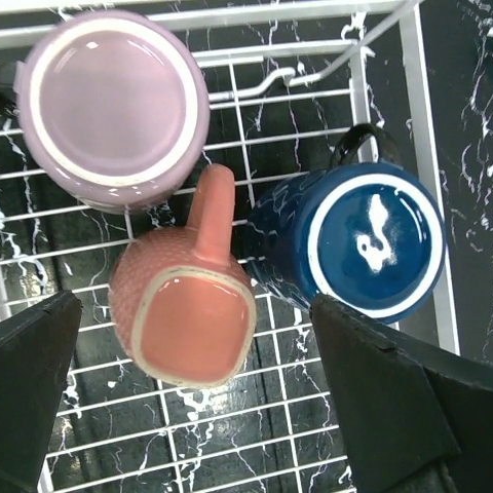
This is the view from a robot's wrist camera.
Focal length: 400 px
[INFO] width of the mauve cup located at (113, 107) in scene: 0.08 meters.
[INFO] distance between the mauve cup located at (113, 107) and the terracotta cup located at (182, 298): 0.09 meters.
